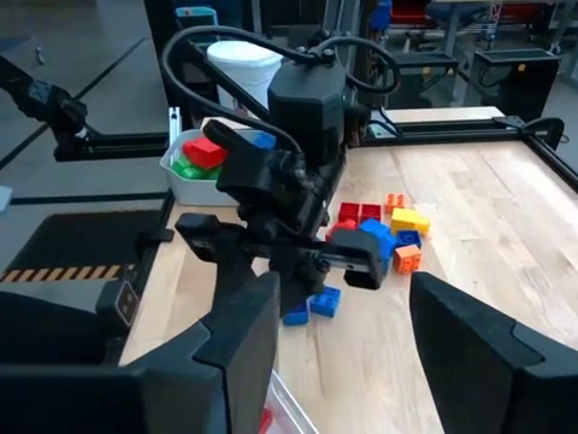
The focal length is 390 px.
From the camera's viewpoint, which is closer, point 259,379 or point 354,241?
point 259,379

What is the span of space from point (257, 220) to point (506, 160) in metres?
0.653

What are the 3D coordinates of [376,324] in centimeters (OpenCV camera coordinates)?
(10.8, 13.3, 47.6)

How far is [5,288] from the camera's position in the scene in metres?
1.711

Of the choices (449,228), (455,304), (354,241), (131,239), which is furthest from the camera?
(131,239)

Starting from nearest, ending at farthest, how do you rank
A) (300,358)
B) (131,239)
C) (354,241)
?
(354,241)
(300,358)
(131,239)

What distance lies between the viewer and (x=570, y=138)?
2534 millimetres

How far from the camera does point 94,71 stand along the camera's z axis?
371.7 cm

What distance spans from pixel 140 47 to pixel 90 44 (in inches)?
20.97

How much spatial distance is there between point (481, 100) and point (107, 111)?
2766 millimetres

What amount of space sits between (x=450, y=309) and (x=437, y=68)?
8.705ft

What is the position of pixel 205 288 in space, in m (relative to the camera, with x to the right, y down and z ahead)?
(-0.113, 0.098, 0.539)

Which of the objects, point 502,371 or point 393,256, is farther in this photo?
point 393,256

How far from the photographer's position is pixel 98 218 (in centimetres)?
207.3

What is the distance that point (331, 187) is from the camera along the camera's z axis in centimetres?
36.1

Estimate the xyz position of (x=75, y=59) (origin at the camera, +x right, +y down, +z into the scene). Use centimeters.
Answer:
(-216.0, -159.1, 403.3)

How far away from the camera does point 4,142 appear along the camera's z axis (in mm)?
2923

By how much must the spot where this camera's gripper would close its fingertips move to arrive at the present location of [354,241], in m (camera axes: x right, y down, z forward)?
(0.033, -0.001, 0.177)

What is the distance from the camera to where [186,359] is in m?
0.061

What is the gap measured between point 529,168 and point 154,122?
8.932ft

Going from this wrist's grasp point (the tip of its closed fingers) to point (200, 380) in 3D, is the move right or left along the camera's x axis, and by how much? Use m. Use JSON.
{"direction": "left", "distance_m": 0.028}

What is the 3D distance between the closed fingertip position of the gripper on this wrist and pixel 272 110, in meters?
0.236

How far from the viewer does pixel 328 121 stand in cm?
31.5

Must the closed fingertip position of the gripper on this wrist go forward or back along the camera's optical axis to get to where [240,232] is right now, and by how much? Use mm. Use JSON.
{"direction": "forward", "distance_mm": 221}

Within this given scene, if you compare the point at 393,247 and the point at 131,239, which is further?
the point at 131,239

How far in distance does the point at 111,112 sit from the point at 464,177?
305.6cm

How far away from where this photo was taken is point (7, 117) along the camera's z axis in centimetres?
330.0
